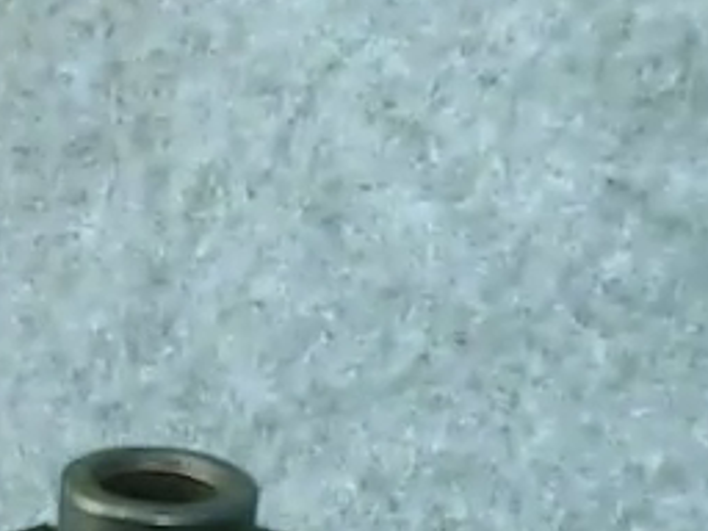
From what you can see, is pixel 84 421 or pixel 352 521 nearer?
pixel 352 521

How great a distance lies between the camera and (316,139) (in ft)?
0.715

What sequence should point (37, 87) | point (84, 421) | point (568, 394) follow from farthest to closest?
1. point (37, 87)
2. point (84, 421)
3. point (568, 394)

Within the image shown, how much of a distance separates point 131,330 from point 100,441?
0.020m

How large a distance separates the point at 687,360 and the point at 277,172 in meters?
0.075

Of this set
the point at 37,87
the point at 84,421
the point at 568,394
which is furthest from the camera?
the point at 37,87

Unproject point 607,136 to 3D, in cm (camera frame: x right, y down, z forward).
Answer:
(3.9, -2.0, 20.2)

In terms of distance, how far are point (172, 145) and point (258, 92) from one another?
18 mm

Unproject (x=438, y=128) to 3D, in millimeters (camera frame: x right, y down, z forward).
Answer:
(14, -23, 211)

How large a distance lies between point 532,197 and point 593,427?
38 mm

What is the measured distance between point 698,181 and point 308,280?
0.062 meters

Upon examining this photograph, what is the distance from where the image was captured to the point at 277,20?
0.753 ft

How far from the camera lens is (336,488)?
194 millimetres

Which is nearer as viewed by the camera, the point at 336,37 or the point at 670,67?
the point at 670,67

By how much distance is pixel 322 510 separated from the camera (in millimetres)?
193

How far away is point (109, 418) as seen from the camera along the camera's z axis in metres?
0.211

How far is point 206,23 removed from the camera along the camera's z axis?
23.5 centimetres

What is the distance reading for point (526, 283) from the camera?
0.646ft

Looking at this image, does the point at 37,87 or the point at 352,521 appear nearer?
the point at 352,521

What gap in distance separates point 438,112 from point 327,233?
0.090 ft

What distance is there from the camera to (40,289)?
0.738 ft

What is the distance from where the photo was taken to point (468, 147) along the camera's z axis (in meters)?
0.208

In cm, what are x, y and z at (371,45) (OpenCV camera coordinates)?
(0.3, -3.8, 22.1)
